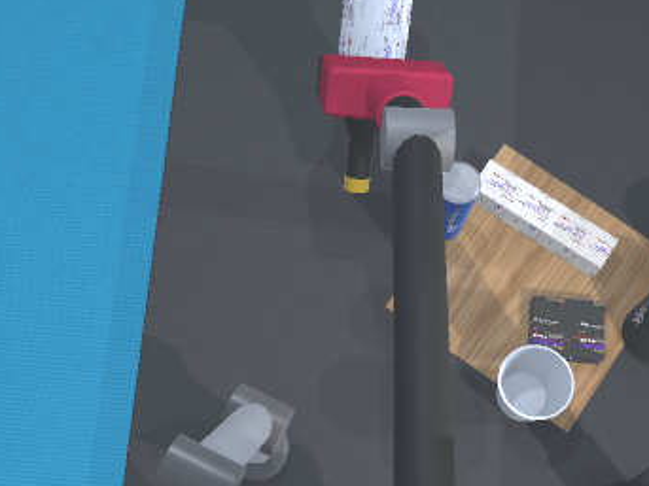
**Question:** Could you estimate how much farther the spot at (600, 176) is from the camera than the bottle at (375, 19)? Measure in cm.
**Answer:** 23 cm

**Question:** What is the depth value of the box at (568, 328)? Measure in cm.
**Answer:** 141 cm

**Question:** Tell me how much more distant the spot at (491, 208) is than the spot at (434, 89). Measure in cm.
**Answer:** 24 cm

